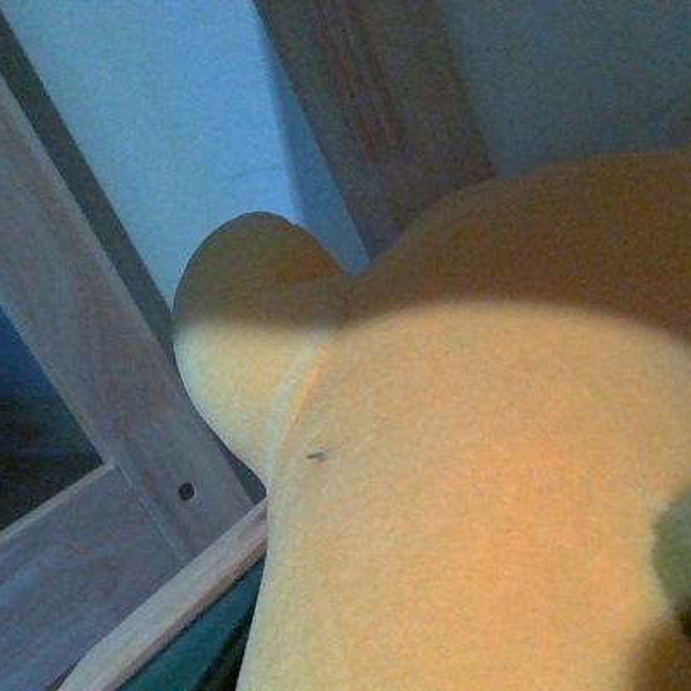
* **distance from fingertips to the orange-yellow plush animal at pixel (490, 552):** 4 centimetres
